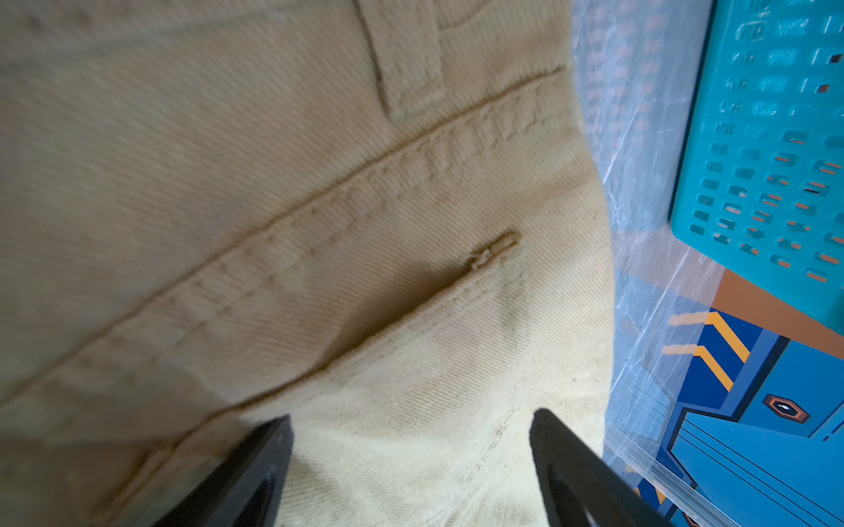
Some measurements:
[request] how far is the waistband at pixel <410, 53> in front of gripper along the direction its pointing
Measure in centimeters. Format: JSON
[reply] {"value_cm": 2.3}
[request] up or down in the picture so the gripper points at the waistband at pixel <410, 53>
Format: JSON
[reply] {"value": "up"}
